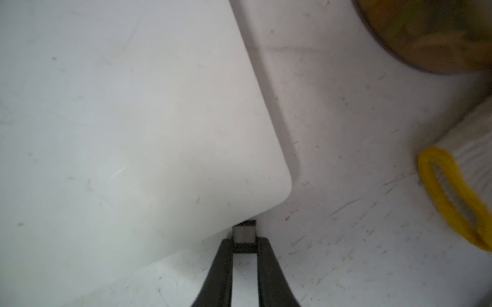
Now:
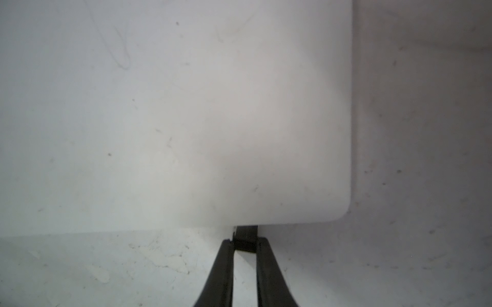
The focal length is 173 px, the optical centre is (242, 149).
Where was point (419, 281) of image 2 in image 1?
[288, 265]
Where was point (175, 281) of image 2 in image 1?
out of view
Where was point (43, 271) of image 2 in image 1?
out of view
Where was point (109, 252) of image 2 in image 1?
out of view
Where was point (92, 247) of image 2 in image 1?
out of view
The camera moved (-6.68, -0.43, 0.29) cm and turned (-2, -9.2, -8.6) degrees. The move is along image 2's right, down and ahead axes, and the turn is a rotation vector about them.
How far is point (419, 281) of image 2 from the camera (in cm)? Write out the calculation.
Same point in image 1: (288, 265)
Lens distortion: small, but non-square pixels can throw off triangulation
Estimated depth ≈ 9.8 cm
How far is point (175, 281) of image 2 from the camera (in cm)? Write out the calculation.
Same point in image 1: out of view, so can't triangulate
Estimated depth ≈ 11.0 cm
